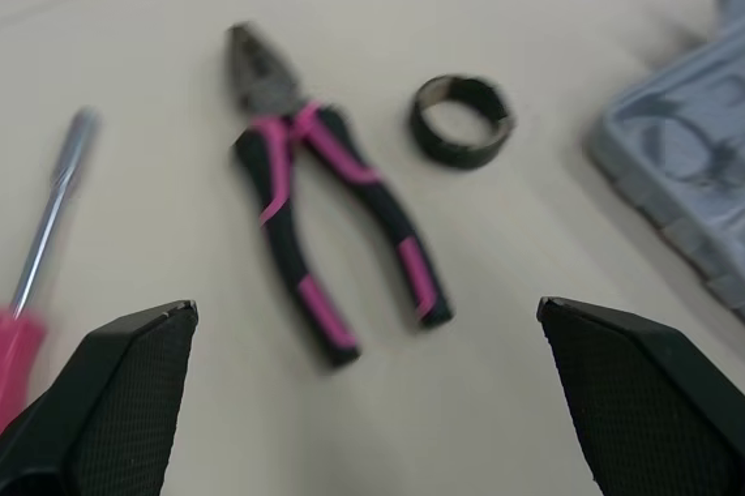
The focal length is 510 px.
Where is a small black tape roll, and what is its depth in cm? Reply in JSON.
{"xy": [471, 92], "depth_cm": 22.1}
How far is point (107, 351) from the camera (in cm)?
7.0
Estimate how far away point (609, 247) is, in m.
0.201
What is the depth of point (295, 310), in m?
0.178
